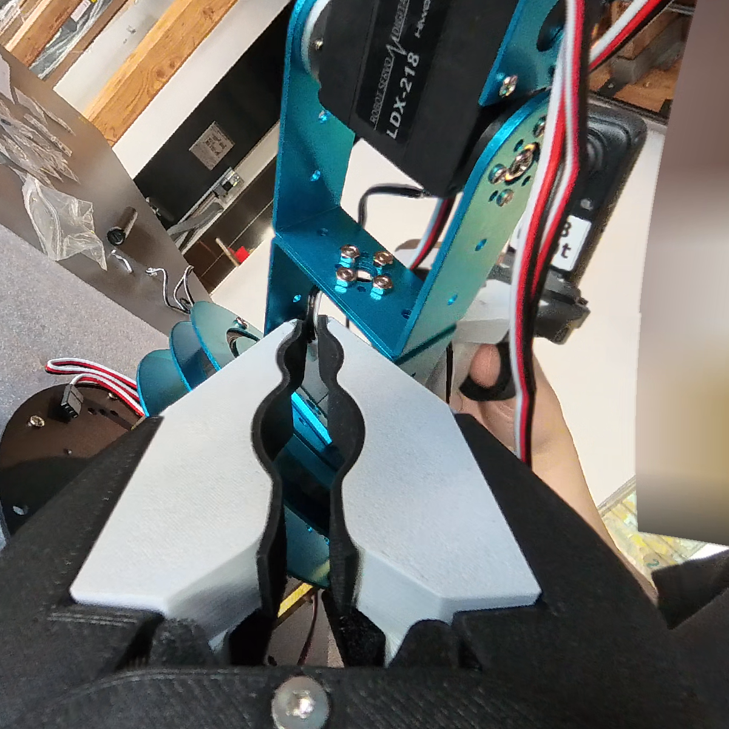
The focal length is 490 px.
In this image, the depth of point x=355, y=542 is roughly 7.1 centimeters.
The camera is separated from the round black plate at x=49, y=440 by 16.2 centimeters.
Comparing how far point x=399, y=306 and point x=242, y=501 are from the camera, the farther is point x=399, y=306.
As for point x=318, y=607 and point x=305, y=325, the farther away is point x=318, y=607.
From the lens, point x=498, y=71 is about 7.6 centimeters away.
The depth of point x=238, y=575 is 6.7 centimeters.
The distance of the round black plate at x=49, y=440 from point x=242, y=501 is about 12.6 centimeters.
